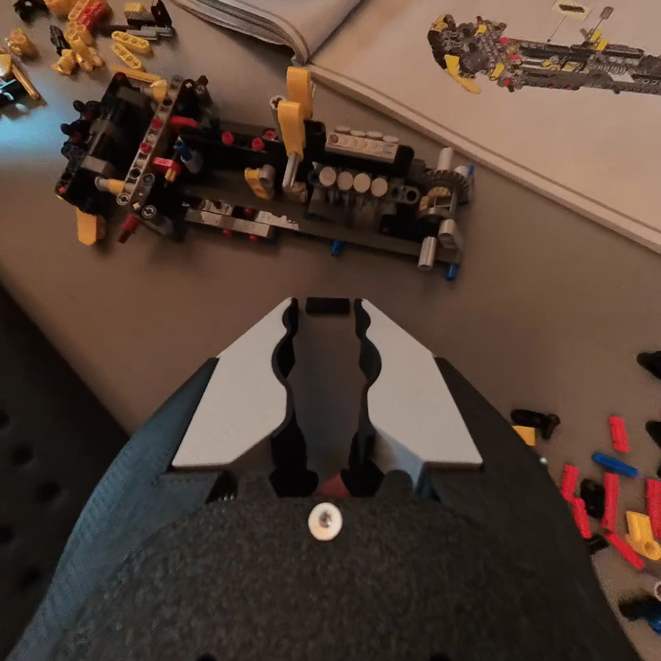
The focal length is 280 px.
**What distance separates the grey table @ (501, 304) from the camera?
A) 0.095 m
B) 0.151 m**
B) 0.151 m

**i need the depth for the open instruction booklet @ (536, 143)
A) 0.170 m
B) 0.273 m**
A) 0.170 m

**the depth at the spot at pixel (466, 311)?
A) 0.758 m
B) 0.151 m
C) 0.259 m
D) 0.443 m**
B) 0.151 m

**What's the range from the camera to the spot at pixel (339, 242)?
A) 1.489 m
B) 0.332 m
C) 0.157 m
D) 0.703 m**
C) 0.157 m

**What is the depth value of the spot at pixel (308, 224)?
A) 0.106 m
B) 0.157 m**
B) 0.157 m

**i need the depth for the spot at pixel (200, 252)
A) 0.079 m
B) 0.166 m
C) 0.349 m**
B) 0.166 m

**Which is nearer to the camera, would you say: the spot at pixel (615, 598) or the spot at pixel (302, 543)?
A) the spot at pixel (615, 598)
B) the spot at pixel (302, 543)**
B) the spot at pixel (302, 543)

**So how far is the open instruction booklet @ (536, 143) from the spot at pixel (615, 598)?
A) 0.236 m
B) 0.335 m**
A) 0.236 m

